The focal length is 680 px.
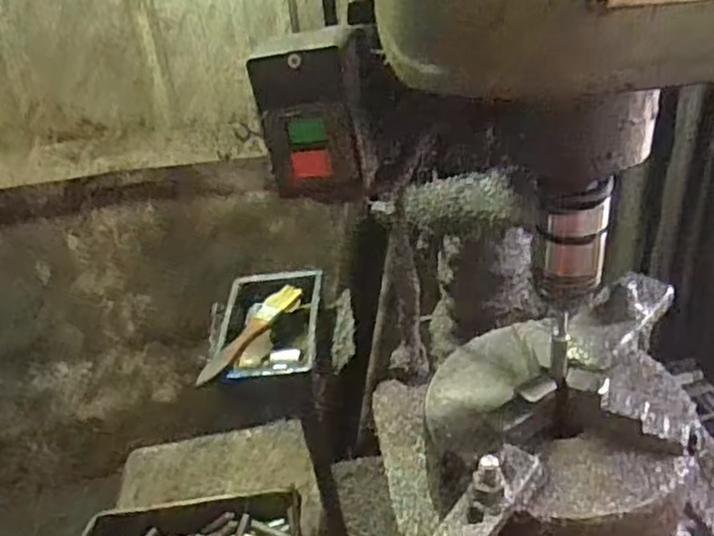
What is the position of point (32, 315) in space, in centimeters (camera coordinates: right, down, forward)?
(-71.6, 10.4, 149.6)

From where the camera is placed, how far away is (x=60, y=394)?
165.6 cm

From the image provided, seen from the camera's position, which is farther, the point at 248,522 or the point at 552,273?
the point at 248,522

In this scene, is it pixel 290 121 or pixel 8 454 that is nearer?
pixel 290 121

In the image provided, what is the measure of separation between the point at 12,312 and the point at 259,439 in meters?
0.719

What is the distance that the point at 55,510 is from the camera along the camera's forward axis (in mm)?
1785

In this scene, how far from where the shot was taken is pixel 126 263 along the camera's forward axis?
1486 mm

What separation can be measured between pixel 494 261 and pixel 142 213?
0.956 meters

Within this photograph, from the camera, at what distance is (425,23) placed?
0.941 feet

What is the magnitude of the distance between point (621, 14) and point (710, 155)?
1.262 metres

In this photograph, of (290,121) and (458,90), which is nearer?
(458,90)

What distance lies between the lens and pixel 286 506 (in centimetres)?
88.6

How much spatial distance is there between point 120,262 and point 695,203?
1231 mm

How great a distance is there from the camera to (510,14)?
10.35 inches

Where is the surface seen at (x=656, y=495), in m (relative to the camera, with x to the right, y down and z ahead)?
(0.196, 0.149, 0.443)

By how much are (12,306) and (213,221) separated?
48.2 cm

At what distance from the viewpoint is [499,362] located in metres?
0.565

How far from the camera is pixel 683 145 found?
123.5 cm

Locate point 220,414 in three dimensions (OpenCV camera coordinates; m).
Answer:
(-0.358, 0.385, 1.779)

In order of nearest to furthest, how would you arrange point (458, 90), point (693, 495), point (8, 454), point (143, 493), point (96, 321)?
point (458, 90) < point (693, 495) < point (143, 493) < point (96, 321) < point (8, 454)

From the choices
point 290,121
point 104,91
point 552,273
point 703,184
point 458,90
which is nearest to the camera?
point 458,90

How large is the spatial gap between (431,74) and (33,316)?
1429mm

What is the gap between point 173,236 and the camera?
1458 mm
